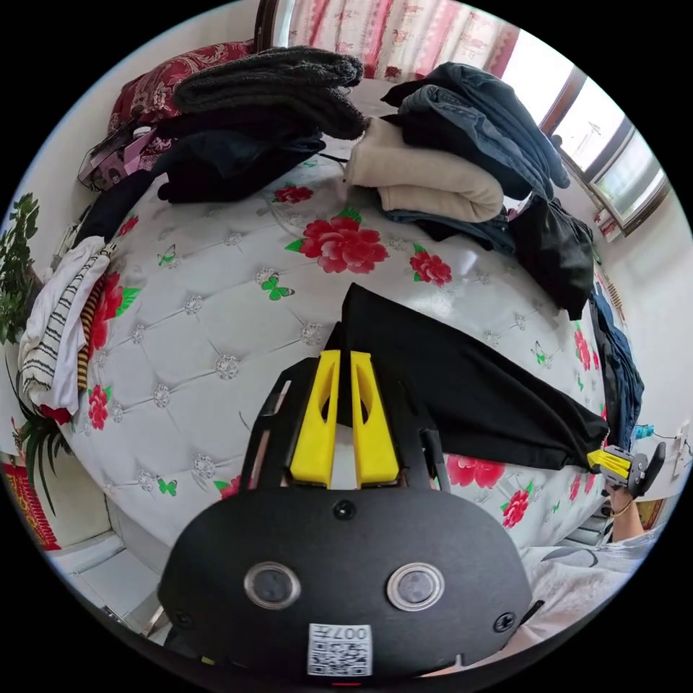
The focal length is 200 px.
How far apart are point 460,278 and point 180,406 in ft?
1.559

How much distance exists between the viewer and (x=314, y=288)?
27.1 cm

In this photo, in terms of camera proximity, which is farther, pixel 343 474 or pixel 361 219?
pixel 361 219

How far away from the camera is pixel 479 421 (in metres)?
0.243

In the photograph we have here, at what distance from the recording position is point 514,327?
0.307m

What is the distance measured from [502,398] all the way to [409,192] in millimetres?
366

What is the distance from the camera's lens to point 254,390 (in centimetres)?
22.3

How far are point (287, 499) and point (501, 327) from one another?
15.53 inches

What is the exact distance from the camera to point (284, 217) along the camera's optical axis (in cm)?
30.5

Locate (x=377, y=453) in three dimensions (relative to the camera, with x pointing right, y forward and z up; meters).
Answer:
(0.011, 0.067, -0.037)

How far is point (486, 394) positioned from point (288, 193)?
513mm

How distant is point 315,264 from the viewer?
0.283 m

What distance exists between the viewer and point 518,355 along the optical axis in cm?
29.0

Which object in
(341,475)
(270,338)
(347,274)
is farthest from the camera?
(347,274)

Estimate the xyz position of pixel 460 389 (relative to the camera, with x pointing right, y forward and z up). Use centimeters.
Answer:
(15.7, 25.6, -5.4)

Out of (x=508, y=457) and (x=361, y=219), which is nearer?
(x=508, y=457)

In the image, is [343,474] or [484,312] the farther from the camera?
[484,312]

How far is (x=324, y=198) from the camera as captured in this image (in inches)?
13.10

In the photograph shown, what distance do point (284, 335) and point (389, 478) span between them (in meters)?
0.217

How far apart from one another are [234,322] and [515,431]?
45.5cm

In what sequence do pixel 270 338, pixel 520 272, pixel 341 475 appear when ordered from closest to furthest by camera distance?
pixel 341 475 < pixel 270 338 < pixel 520 272

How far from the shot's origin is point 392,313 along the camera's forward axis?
0.277 m

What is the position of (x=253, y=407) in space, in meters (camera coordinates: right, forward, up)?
(-0.110, 0.217, -0.066)
